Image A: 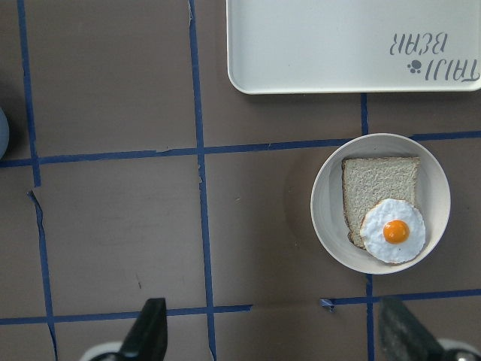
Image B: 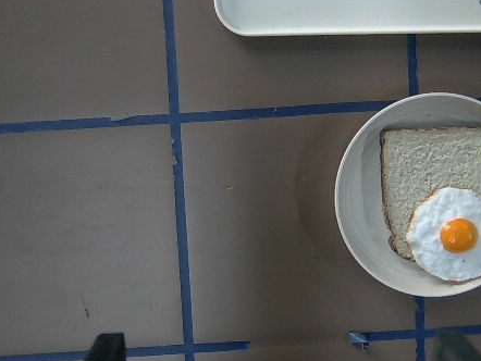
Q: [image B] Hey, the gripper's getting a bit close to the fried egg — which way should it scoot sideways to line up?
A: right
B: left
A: A: right
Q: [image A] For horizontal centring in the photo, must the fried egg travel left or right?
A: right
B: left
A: B: left
